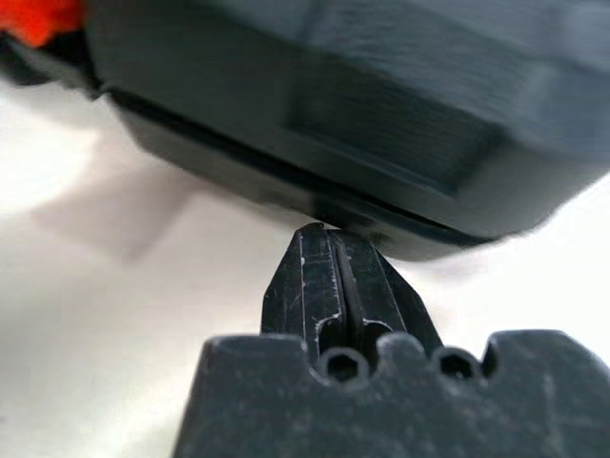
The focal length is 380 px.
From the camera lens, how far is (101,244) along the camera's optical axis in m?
0.10

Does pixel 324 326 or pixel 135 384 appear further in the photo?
pixel 135 384

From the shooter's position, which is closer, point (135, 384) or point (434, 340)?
point (434, 340)

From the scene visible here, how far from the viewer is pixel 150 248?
0.10 metres

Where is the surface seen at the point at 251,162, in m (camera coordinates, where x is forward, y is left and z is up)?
(0.076, 0.010, 0.013)

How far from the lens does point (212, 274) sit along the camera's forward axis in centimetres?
10.5

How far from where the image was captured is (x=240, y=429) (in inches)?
1.69

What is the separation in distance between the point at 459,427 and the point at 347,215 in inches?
1.82

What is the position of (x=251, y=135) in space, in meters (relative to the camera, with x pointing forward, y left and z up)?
(0.071, 0.010, 0.017)

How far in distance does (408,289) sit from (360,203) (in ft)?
0.06

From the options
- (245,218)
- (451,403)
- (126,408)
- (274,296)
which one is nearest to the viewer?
(451,403)

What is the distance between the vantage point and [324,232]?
0.280ft

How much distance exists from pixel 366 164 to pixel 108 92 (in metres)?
0.06

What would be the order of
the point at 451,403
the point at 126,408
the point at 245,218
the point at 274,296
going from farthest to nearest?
1. the point at 245,218
2. the point at 126,408
3. the point at 274,296
4. the point at 451,403

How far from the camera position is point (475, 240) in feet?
0.26

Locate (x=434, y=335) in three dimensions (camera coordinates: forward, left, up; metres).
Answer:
(0.060, -0.021, -0.017)

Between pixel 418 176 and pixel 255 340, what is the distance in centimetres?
3.9

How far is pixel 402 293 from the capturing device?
67mm

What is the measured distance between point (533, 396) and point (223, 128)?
0.06 metres

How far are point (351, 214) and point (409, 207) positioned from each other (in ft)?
0.04

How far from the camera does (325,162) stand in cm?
6.9

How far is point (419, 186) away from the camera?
6.8 cm

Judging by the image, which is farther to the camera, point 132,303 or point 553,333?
point 132,303
